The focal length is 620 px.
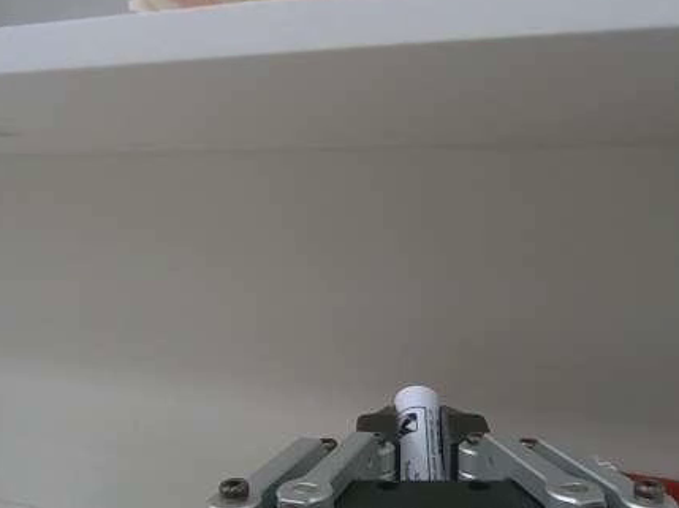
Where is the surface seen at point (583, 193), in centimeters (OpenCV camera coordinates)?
(15.6, -3.8, 38.6)

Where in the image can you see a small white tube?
[420,443]

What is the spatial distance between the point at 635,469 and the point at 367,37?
332 mm

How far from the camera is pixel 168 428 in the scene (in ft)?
1.71

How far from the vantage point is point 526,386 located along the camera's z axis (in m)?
0.40

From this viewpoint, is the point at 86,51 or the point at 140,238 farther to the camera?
the point at 140,238

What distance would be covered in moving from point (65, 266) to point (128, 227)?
7.8 centimetres

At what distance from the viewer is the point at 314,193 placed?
459 millimetres

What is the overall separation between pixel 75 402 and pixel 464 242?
1.239ft

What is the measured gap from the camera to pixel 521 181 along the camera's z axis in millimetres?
401

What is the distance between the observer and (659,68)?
0.20 m

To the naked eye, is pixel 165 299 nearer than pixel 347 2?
No

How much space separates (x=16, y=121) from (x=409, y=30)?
10.79 inches

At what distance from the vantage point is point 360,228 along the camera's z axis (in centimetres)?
44.7

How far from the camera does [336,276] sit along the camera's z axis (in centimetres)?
45.6

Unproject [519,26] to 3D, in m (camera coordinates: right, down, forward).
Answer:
(0.051, -0.064, 0.173)

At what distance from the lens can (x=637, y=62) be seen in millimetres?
193

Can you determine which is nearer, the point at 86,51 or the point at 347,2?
the point at 347,2
